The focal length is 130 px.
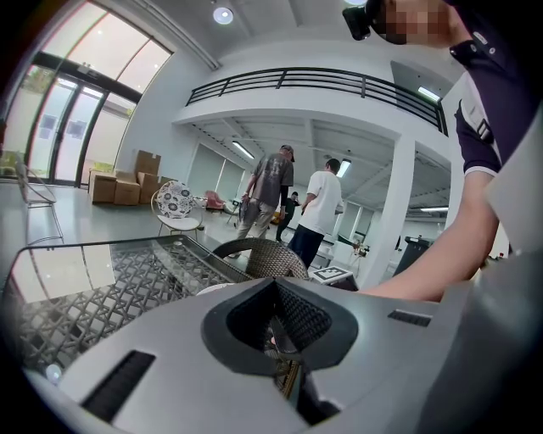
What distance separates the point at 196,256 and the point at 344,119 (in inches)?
81.36

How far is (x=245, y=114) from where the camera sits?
186.2 centimetres

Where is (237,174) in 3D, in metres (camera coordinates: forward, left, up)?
(4.761, 1.414, 1.661)

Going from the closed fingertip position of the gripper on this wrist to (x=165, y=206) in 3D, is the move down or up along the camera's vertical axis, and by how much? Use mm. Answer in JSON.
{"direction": "up", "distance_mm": 149}

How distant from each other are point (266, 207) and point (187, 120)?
10.303 ft

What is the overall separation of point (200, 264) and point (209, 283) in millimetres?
93

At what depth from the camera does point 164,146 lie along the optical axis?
2.461 m

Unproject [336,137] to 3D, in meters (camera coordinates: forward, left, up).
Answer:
(2.098, -1.211, 1.525)

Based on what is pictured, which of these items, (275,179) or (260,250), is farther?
(275,179)

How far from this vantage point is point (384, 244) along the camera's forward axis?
1170mm

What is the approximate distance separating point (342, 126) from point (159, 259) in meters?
2.641

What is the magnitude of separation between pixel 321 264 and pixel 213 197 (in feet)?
14.333

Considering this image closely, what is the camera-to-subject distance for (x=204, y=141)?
357.2 centimetres

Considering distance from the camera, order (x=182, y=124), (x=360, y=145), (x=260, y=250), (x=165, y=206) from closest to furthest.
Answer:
(x=260, y=250)
(x=165, y=206)
(x=360, y=145)
(x=182, y=124)

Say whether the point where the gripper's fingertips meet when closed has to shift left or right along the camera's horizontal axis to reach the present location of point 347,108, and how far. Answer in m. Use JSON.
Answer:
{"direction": "right", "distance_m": 0.951}

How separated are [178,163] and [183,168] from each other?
0.747 ft

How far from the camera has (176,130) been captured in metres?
2.590

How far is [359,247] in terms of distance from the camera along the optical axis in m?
2.734

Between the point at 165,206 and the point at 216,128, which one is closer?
the point at 165,206

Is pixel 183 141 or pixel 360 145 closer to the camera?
pixel 360 145

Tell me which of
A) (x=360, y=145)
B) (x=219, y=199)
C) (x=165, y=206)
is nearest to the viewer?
(x=165, y=206)

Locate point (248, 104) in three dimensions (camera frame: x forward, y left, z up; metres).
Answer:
(1.701, 0.417, 1.856)

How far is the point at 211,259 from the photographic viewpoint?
40.0 centimetres

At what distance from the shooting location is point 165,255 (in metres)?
0.310

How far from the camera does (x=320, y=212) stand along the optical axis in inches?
42.52

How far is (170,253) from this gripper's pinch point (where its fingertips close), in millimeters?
407

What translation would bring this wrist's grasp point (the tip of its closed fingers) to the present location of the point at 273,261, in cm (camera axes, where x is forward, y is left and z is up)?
(58.5, 0.7, -19.8)
